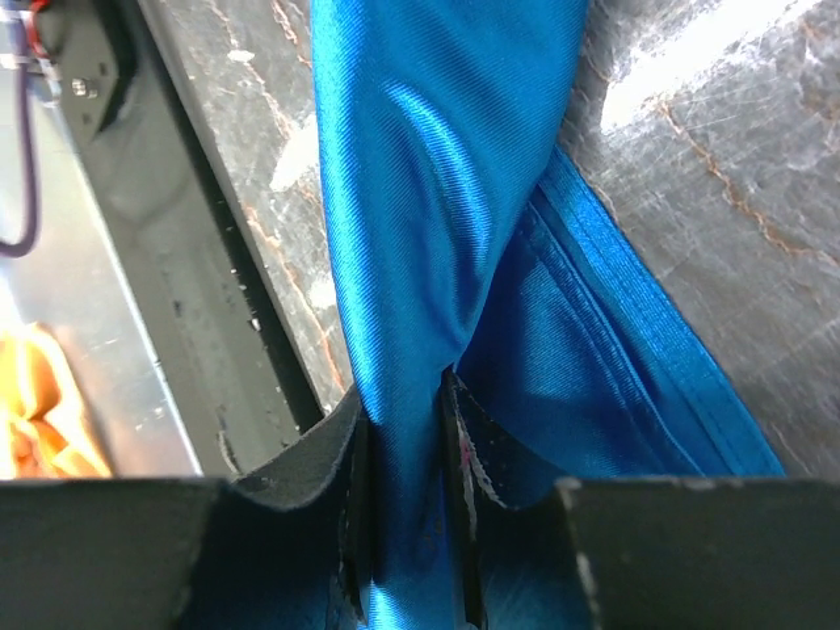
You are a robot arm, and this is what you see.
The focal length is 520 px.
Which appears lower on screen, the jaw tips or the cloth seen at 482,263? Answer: The jaw tips
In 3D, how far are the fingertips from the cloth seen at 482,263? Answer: Roughly 5.1 cm
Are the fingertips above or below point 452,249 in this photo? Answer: Below
